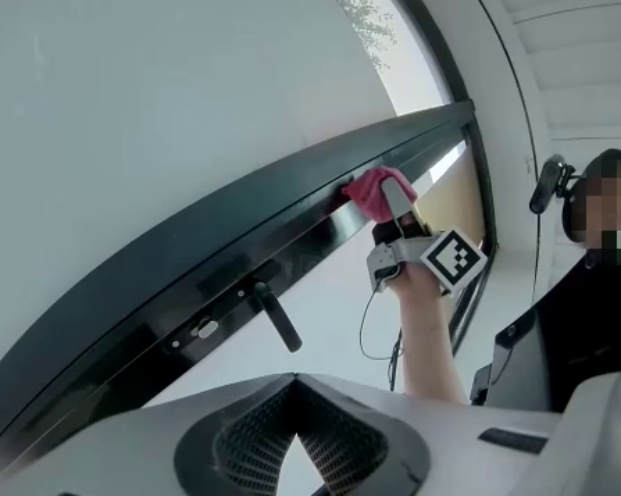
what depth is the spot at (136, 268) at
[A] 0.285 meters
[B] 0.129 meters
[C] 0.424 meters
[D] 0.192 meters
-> [D]
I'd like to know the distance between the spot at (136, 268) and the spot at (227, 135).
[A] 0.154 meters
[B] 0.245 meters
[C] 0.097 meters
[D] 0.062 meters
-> [B]
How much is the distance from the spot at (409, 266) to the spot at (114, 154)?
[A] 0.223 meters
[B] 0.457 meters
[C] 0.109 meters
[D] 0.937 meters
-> [B]
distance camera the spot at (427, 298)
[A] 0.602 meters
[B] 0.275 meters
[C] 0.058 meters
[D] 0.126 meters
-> [B]
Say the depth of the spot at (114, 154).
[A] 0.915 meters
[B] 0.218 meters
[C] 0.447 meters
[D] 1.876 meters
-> [B]
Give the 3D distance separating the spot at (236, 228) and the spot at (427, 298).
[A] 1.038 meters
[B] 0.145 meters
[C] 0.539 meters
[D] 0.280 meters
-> [D]
